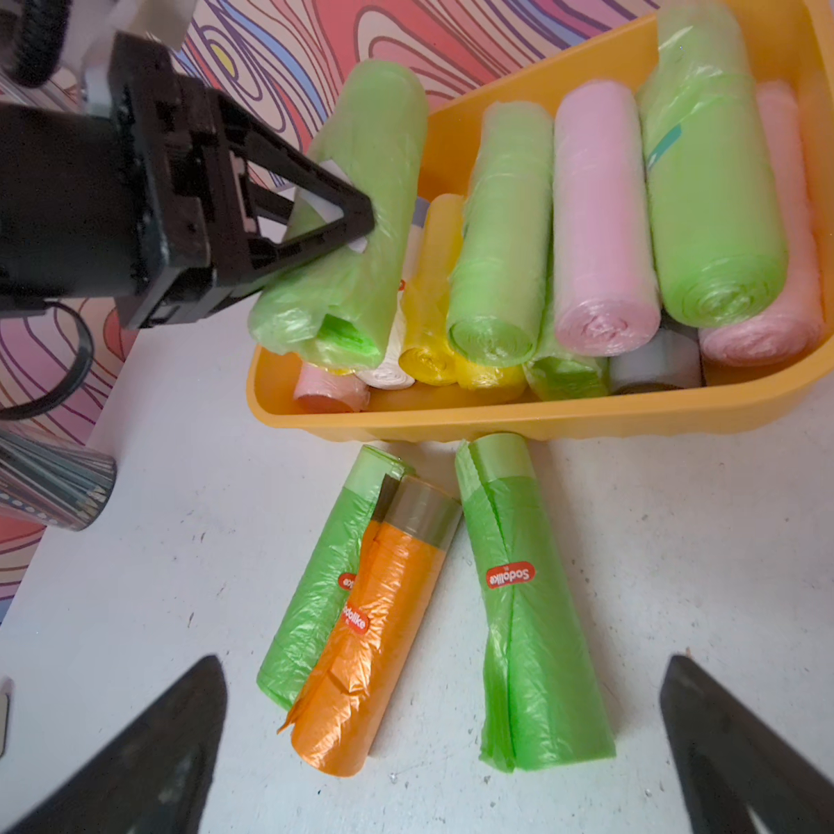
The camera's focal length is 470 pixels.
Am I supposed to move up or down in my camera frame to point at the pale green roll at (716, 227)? Go up.
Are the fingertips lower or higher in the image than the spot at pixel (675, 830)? The fingertips are higher in the image.
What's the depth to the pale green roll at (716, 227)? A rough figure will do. Close to 0.19 metres.
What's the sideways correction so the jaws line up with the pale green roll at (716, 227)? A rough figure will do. About 0.11 metres to the right, I think.
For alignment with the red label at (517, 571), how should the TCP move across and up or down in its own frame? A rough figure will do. The sideways and vertical offset from the gripper's axis to the red label at (517, 571) is 0.04 metres to the right and 0.08 metres down.
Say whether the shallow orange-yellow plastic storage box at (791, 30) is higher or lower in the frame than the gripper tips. In the frame, the shallow orange-yellow plastic storage box at (791, 30) appears higher than the gripper tips.
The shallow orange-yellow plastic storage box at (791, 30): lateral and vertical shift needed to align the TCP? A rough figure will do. Just 0.18 metres to the right and 0.15 metres up.
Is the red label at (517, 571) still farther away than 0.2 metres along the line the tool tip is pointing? No
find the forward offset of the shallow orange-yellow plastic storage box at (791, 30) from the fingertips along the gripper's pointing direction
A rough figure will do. It's 0.25 metres.
